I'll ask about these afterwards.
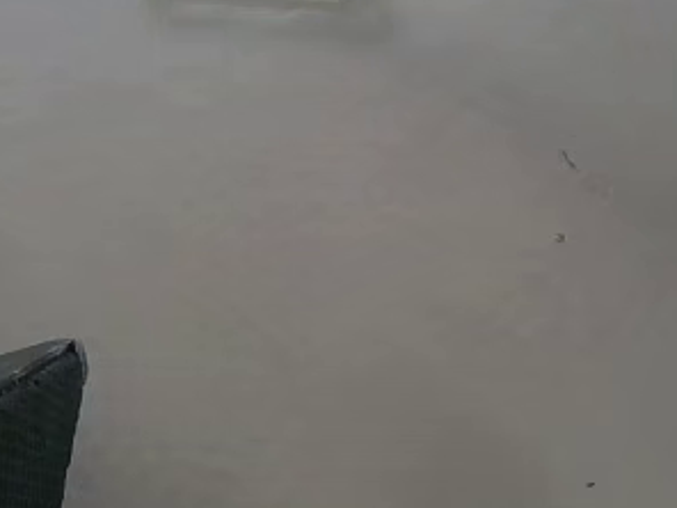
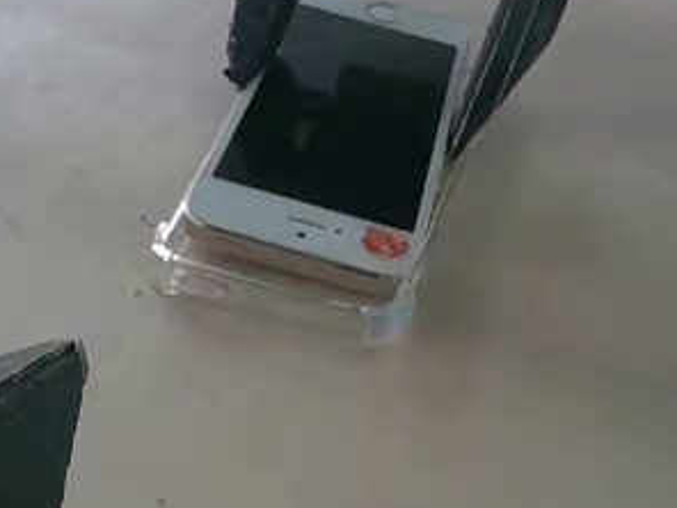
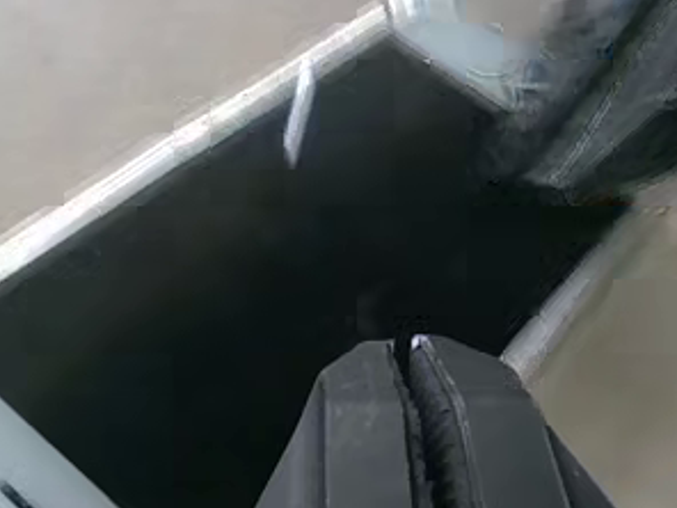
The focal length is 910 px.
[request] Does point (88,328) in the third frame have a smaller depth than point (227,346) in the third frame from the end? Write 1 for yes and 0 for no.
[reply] 1
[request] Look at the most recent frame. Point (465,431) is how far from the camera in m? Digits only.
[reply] 0.071
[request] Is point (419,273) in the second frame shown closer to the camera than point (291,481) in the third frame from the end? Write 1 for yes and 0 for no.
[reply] 0
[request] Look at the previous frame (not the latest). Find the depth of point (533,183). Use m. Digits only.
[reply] 0.244
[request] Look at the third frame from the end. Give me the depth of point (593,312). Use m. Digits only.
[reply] 0.169
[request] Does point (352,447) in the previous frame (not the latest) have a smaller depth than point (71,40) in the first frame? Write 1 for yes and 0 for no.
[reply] 1
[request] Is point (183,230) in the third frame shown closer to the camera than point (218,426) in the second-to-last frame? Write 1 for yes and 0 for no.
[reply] 1
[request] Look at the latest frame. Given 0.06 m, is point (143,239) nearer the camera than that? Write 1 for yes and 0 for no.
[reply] 0
